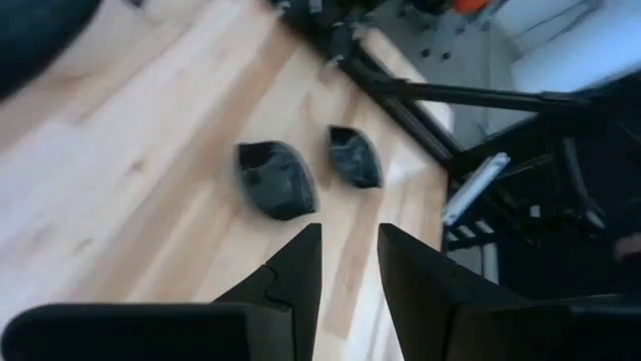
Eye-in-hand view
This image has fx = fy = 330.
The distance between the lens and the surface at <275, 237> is 35.2 cm.
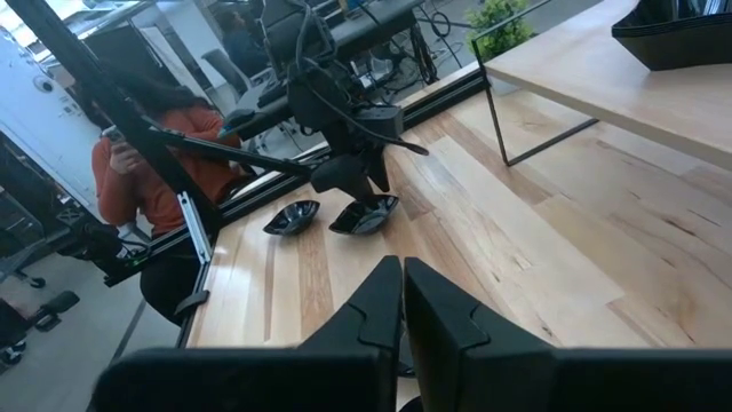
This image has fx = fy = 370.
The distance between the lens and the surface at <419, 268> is 9.7 cm.
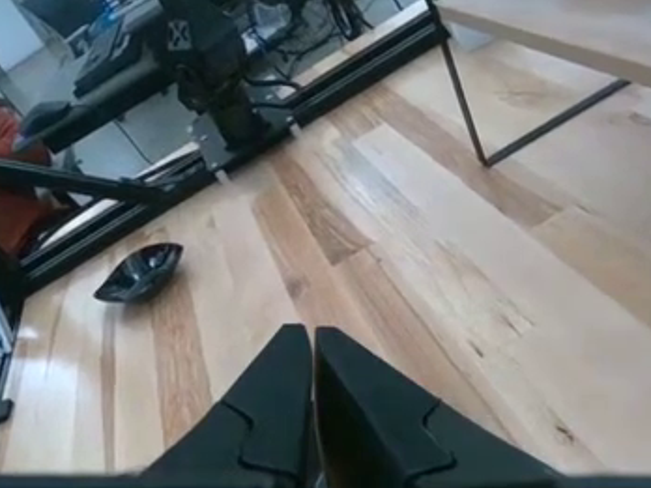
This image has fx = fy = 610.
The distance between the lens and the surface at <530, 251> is 44.0 cm.
